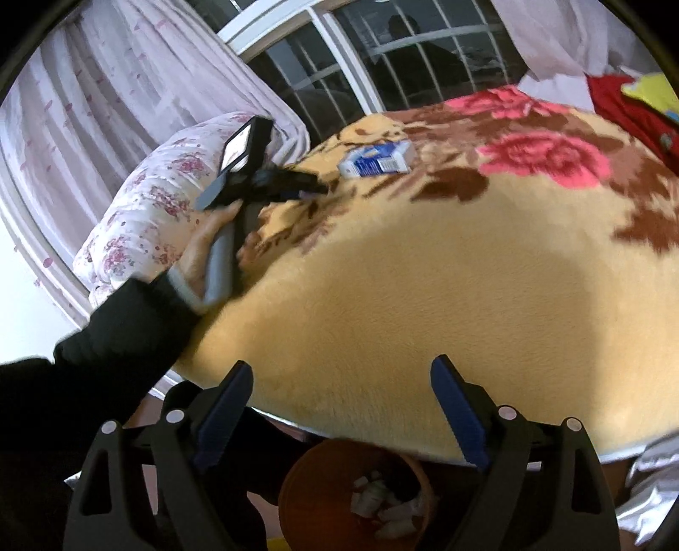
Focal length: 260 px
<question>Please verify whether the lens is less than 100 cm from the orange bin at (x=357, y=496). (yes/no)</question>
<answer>yes</answer>
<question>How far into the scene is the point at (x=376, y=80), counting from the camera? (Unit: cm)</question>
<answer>58.6</answer>
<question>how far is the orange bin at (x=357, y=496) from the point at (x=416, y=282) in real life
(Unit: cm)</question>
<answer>53.7</answer>
